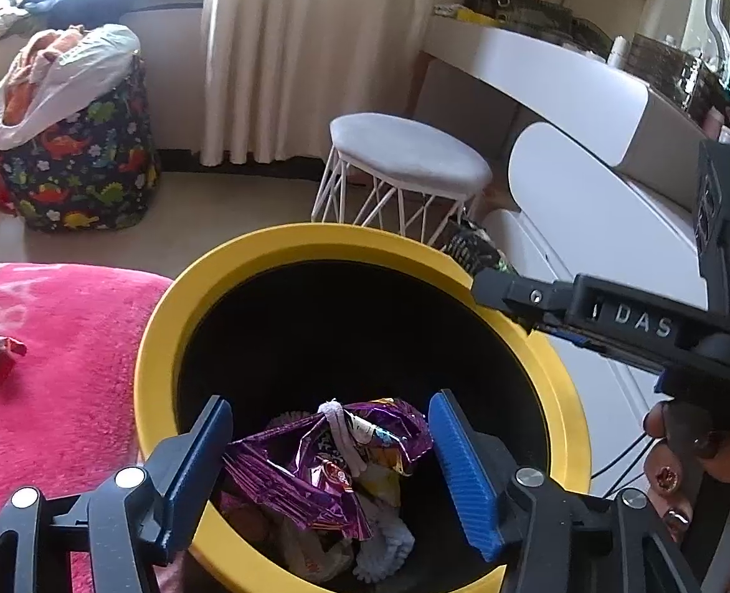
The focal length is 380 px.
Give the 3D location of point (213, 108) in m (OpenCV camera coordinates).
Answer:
(-0.447, -0.581, 1.003)

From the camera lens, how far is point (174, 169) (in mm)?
1241

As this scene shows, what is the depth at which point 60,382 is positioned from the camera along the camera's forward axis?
0.170 m

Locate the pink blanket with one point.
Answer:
(65, 350)

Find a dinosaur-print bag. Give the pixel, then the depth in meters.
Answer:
(77, 162), 0.761 meters

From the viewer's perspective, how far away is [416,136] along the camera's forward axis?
0.784 metres

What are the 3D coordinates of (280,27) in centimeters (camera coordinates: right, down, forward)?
(-22.5, -79.3, 90.5)

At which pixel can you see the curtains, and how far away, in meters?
[315, 19], 0.935 meters

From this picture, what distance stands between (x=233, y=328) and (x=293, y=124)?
113.3 cm

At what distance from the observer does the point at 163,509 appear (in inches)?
2.46

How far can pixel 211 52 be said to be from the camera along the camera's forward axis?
883 mm

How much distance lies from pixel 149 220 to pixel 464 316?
1.101m

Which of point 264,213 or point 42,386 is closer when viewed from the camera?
point 42,386

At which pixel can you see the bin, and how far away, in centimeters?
(153, 343), 16.2 centimeters

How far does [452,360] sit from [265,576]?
0.241 m

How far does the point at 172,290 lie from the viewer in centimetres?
18.9

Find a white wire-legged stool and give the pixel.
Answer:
[407, 151]

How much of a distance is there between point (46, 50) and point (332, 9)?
828 millimetres

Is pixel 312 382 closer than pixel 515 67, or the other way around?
pixel 312 382

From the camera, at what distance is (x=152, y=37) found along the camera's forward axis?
2.936 ft

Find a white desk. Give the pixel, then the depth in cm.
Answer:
(544, 70), 56.1 cm

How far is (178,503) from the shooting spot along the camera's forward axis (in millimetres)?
66
